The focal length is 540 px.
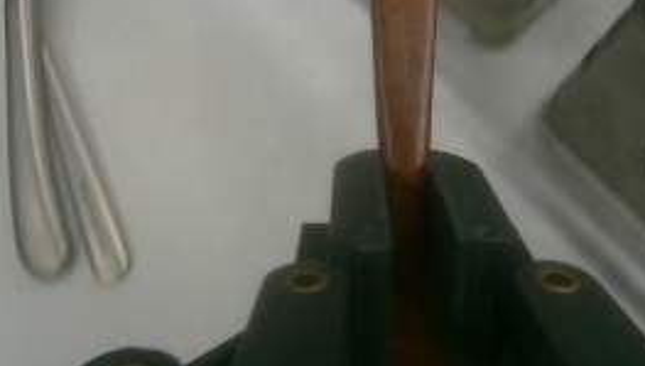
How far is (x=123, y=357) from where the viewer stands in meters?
0.063

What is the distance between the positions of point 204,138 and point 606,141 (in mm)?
142

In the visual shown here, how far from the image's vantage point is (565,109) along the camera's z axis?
0.182 meters

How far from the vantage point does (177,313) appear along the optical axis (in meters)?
0.190

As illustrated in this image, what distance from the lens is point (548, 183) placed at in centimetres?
19.3

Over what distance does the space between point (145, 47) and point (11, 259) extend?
0.092 meters

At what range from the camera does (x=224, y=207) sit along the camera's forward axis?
0.198 m

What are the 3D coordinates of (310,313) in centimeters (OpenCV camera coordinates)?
(-0.1, 1.5, 6.4)

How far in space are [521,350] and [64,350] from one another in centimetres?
17.0

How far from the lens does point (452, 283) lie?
77mm

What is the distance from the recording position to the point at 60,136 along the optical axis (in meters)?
0.205

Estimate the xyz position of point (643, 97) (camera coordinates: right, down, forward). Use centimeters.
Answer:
(8.9, -2.4, 14.1)

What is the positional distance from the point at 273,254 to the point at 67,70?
0.111 metres

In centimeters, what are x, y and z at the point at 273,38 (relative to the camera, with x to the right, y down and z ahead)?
(-1.9, -5.8, 21.3)

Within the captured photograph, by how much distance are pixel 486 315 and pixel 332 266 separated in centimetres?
2.3

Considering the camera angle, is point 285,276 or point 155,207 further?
point 155,207

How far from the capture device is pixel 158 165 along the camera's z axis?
203 millimetres

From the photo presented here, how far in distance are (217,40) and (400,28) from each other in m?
0.144

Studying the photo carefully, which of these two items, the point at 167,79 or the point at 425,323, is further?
the point at 167,79

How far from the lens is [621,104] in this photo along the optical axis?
0.151 meters
